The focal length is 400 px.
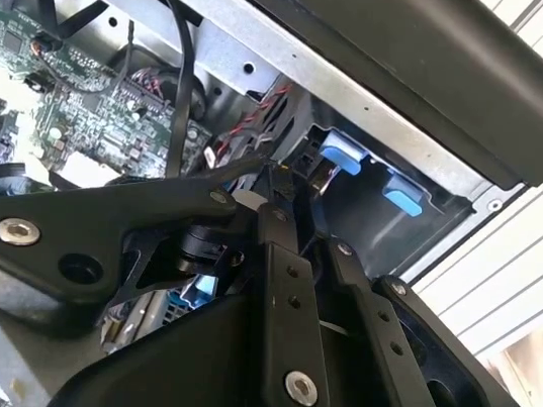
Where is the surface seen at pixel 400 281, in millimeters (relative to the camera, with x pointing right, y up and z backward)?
(39, -23, -118)

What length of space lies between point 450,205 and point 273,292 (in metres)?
0.105

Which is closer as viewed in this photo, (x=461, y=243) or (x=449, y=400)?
(x=449, y=400)

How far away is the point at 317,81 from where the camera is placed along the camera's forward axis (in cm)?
12.4

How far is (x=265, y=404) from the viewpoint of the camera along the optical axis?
0.194ft

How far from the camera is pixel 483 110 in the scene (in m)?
0.125

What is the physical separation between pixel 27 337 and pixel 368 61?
0.109 metres

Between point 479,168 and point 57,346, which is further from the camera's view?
point 479,168

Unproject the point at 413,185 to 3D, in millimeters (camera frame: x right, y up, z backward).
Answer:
(56, 7, -157)

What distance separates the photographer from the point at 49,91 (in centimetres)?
28.5

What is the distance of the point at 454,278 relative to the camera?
0.379m

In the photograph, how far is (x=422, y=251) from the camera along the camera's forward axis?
164mm

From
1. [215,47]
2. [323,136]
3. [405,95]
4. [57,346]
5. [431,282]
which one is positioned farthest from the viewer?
[431,282]

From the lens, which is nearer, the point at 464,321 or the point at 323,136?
the point at 323,136

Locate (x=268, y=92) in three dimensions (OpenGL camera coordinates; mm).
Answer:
(-1, 55, -198)

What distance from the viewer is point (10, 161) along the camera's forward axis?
1.035 feet

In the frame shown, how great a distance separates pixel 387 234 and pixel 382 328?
0.386 feet

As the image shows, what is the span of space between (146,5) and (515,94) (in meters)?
0.154

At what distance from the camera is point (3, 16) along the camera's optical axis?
0.261 meters

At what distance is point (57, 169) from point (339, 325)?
29.4 centimetres

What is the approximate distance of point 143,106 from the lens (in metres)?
0.286

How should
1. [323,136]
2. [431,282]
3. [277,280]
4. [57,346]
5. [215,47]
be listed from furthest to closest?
[431,282], [215,47], [323,136], [277,280], [57,346]

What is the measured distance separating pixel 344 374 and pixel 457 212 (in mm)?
100
